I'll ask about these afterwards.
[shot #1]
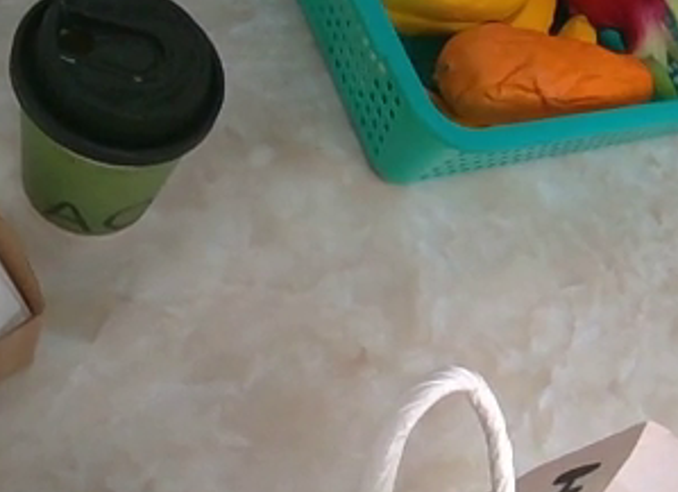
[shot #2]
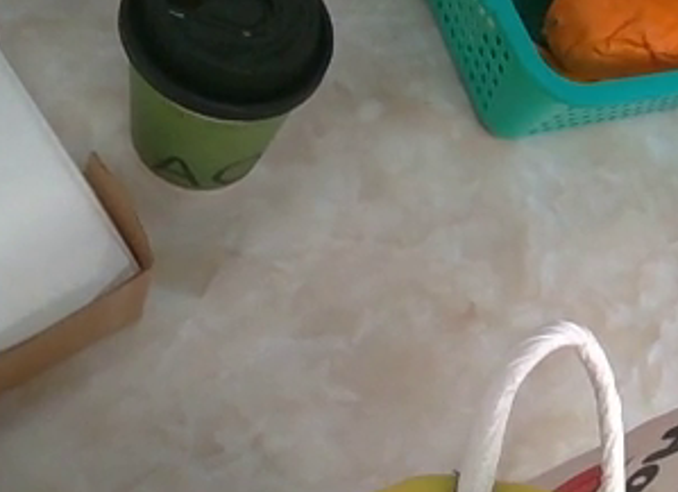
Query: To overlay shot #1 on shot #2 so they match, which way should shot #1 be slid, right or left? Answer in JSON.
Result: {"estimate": "right"}
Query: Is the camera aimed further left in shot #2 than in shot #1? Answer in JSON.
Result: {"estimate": "yes"}
